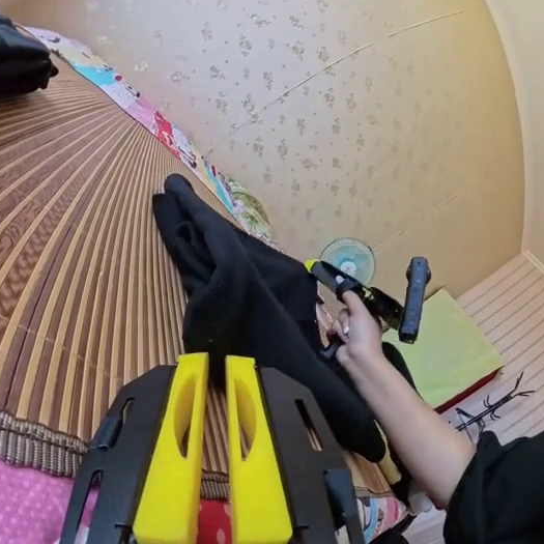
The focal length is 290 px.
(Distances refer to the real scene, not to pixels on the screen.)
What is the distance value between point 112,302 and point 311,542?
0.189 metres

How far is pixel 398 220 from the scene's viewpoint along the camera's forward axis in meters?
2.525

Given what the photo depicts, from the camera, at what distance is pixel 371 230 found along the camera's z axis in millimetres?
2519

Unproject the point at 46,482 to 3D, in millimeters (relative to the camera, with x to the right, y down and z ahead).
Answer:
(-82, 71, 65)

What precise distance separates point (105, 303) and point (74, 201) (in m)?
0.118

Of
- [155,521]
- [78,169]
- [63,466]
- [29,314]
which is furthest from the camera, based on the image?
[78,169]

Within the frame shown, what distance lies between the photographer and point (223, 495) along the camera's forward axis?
0.467 ft

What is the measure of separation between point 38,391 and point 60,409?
13mm

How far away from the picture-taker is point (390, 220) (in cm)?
249.9

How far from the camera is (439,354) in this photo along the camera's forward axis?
2.724 metres

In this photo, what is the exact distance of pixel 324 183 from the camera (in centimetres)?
217.5

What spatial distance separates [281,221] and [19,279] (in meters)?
2.170

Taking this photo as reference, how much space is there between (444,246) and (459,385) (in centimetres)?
137.5

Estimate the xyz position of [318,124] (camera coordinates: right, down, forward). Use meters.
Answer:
(0.329, -0.993, 1.910)

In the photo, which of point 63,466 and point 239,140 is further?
point 239,140

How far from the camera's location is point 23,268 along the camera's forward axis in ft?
0.416

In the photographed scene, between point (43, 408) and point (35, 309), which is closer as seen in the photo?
point (43, 408)

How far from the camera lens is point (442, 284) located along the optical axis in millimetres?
3175

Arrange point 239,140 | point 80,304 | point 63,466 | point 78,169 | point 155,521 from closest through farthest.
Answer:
point 155,521
point 63,466
point 80,304
point 78,169
point 239,140

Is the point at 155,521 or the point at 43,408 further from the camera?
the point at 43,408

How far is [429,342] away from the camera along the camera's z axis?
286.4 cm

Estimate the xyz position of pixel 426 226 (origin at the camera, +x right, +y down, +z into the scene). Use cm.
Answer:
(143.2, -49.4, 263.1)

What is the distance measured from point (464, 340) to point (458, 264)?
0.852 metres
